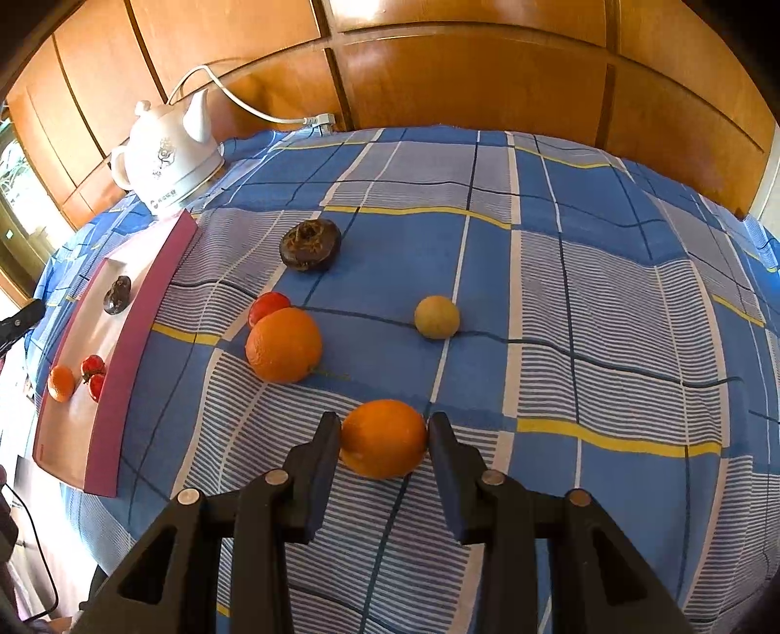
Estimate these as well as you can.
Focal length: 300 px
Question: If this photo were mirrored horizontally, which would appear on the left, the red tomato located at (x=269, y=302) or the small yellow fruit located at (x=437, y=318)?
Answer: The small yellow fruit.

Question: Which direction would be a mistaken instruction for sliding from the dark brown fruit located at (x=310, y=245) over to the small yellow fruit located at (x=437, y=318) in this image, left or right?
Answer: Left.

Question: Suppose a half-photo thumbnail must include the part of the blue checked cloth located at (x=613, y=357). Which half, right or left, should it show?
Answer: Right.

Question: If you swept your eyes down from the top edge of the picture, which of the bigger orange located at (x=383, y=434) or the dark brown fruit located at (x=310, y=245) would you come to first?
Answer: The dark brown fruit.

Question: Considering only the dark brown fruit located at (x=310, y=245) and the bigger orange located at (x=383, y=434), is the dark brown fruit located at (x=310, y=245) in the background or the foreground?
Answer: The background.

